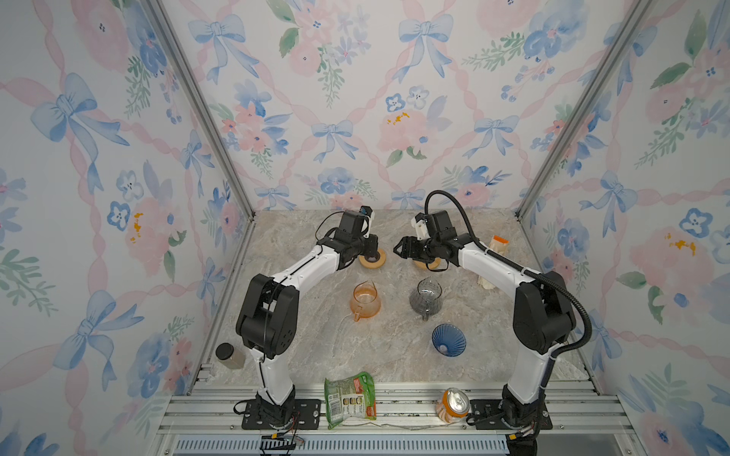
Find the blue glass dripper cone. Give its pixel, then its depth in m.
(448, 340), 0.844 m
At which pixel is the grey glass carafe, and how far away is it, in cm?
(425, 301), 88.3 cm
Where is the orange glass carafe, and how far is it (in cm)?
(365, 304), 95.1 cm
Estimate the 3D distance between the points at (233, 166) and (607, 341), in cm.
135.3
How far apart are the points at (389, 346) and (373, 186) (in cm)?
62.8
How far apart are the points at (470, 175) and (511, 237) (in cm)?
30.4
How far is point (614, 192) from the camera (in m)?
0.799
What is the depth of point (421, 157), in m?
1.066
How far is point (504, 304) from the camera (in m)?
0.969
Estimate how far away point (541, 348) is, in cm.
51.5
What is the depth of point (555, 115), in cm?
93.9
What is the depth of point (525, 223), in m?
1.263
